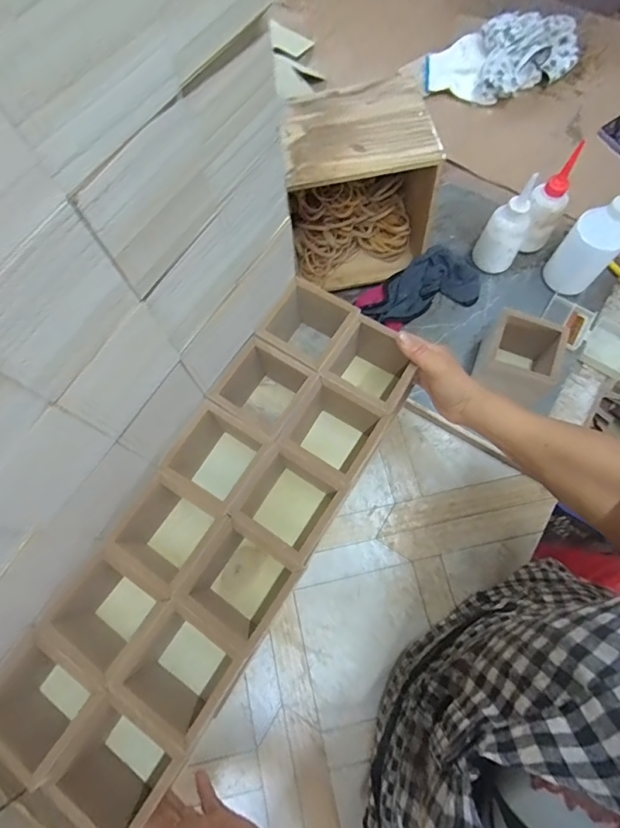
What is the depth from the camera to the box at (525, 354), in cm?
61.1
